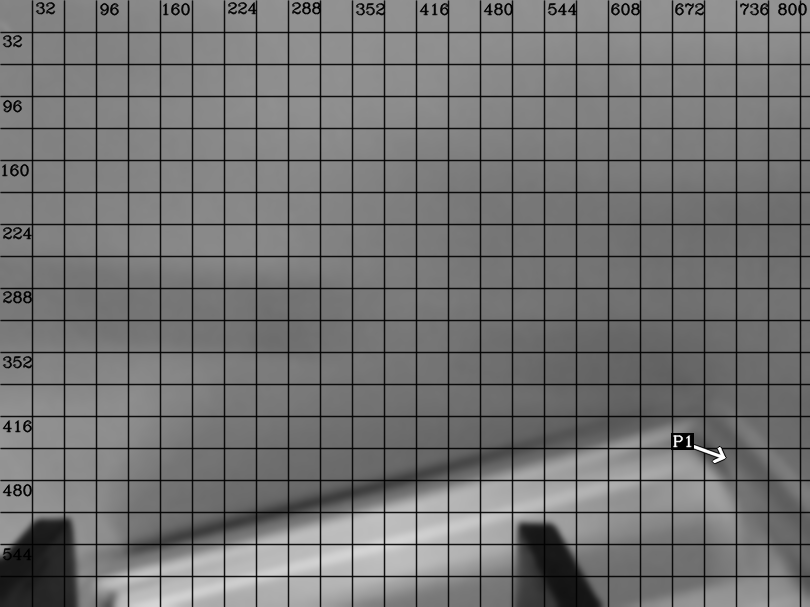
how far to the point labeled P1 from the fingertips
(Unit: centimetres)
19.5
